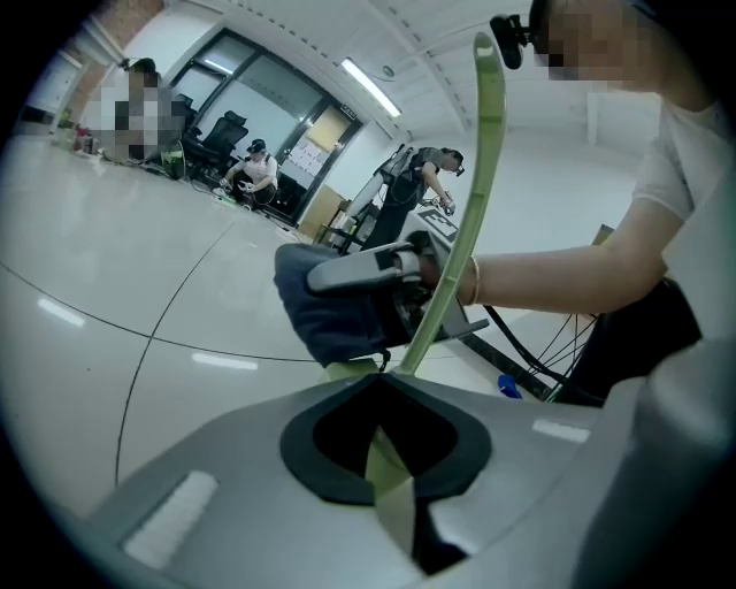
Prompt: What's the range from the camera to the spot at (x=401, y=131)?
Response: Estimated at 2.82 m.

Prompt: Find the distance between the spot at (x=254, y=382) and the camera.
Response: I'd say 0.17 m.

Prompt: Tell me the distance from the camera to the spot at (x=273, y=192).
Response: Roughly 1.92 m.

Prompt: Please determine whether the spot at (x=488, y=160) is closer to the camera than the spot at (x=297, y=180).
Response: Yes

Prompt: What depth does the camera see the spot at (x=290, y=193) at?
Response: Somewhere near 2.76 m.

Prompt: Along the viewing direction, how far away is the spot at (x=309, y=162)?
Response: Depth: 2.66 m.

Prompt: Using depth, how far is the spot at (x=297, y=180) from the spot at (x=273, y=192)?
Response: Approximately 1.07 m.

